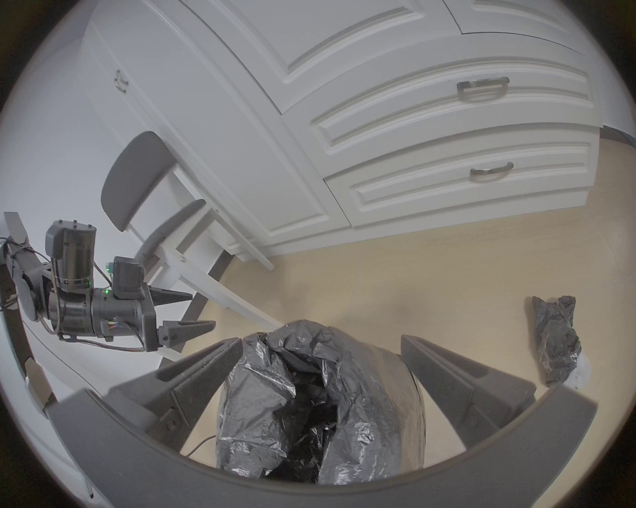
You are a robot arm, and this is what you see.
Input: Nearer to camera: the point at <454, 172>, or the point at <195, 227>?
Output: the point at <454, 172>
Input: Judging from the image, how far is the point at <197, 141> from the point at <345, 387>, in cm?
Output: 68 cm
Input: Which is the far one, the point at <345, 387> or the point at <358, 201>?
Output: the point at <358, 201>
Input: What's the z-distance of the point at <187, 182> from the camera, in cm?
Output: 48 cm
Input: For this image, is the point at <197, 141> less than 90 cm away from the camera? Yes or no?
Output: yes
Input: Tell me how far into the scene the point at <290, 230> sits, measured from the camera. (Unit: cm)
Output: 64 cm
Input: Could you tell me how far apart the point at <187, 182> and the point at <195, 227> really are, in cm?
Output: 16 cm
